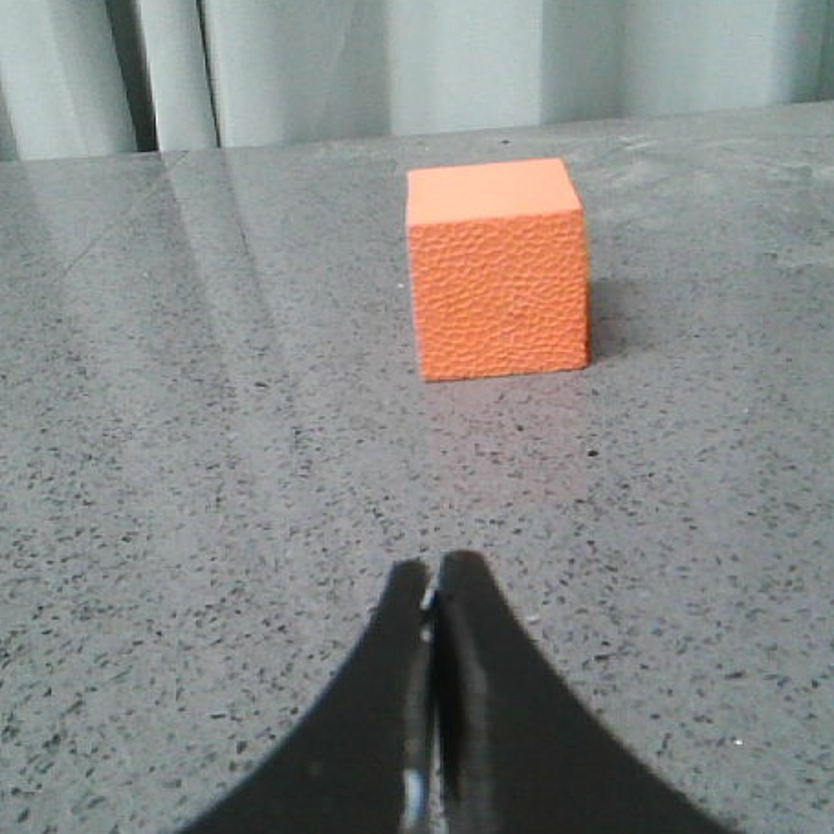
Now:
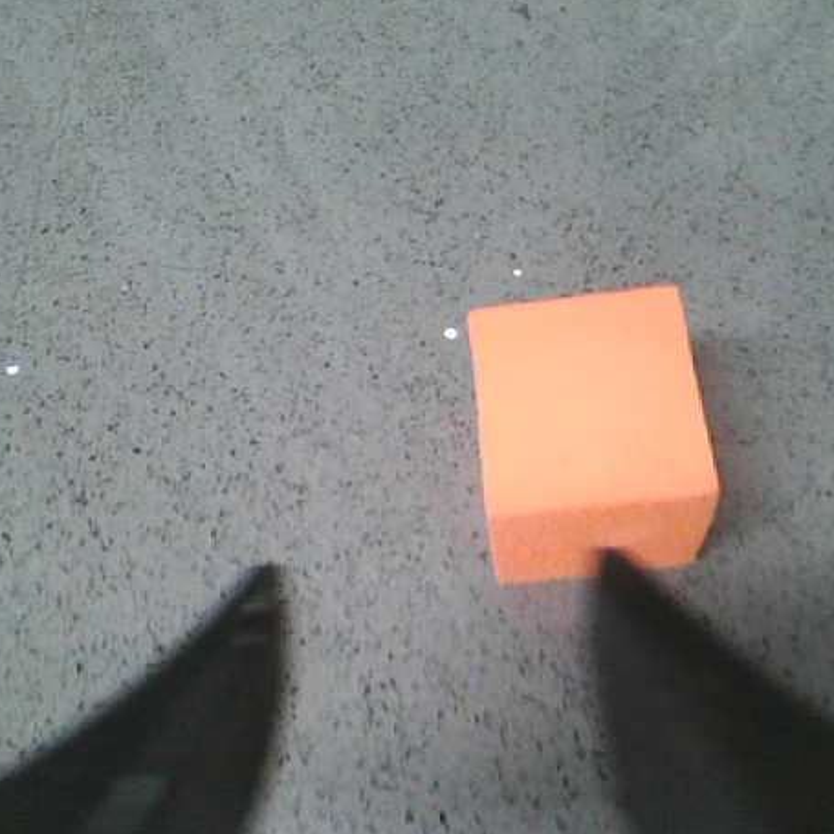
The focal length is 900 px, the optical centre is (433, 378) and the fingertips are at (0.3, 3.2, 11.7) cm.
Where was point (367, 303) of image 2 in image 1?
[337, 276]
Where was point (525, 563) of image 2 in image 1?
[441, 334]
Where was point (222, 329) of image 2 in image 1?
[218, 288]
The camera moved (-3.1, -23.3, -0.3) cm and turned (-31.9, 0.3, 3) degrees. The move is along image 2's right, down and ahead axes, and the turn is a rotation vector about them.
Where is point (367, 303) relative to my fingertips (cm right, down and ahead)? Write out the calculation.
Same point in image 1: (337, 276)
Lens distortion: small
Without the rotation = (337, 276) rotated by (31.9, -0.3, -3) degrees = (284, -327)
Parallax in y = -327 - 303 = -630 px
Pixels from centre = -327 - 378 = -705 px
Depth = (focal length * move down - pixels from centre * move ahead) / parallax = (900 * (-23.3) - (-705) * (-0.3)) / (-630) = (-20970 - 211.5) / (-630) = -21181.5 / (-630) = 33.6 cm
Right of the camera = (x - centre x) * depth / focal length = (367 - 433) * 33.6 / 900 = -2.5 cm
Down from the camera = (y - centre y) * depth / focal length = (303 - 378) * 33.6 / 900 = -2.8 cm
From the fingertips = (right, down, depth) - fingertips = (-2.5, -2.8, 33.6) - (0.3, 3.2, 11.7) = (-2.8, -6.0, 21.9) cm
Between the fingers? no
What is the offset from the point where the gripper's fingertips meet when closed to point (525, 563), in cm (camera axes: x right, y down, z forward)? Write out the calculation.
Same point in image 1: (441, 334)
Lens distortion: small
Without the rotation = (441, 334) rotated by (31.9, -0.3, -3) degrees = (419, -245)
Parallax in y = -245 - 563 = -808 px
Pixels from centre = -245 - 378 = -623 px
Depth = (focal length * move down - pixels from centre * move ahead) / parallax = (900 * (-23.3) - (-623) * (-0.3)) / (-808) = (-20970 - 186.9) / (-808) = -21156.9 / (-808) = 26.2 cm
Right of the camera = (x - centre x) * depth / focal length = (525 - 433) * 26.2 / 900 = 2.7 cm
Down from the camera = (y - centre y) * depth / focal length = (563 - 378) * 26.2 / 900 = 5.4 cm
From the fingertips = (right, down, depth) - fingertips = (2.7, 5.4, 26.2) - (0.3, 3.2, 11.7) = (2.4, 2.2, 14.5) cm
Between the fingers? no
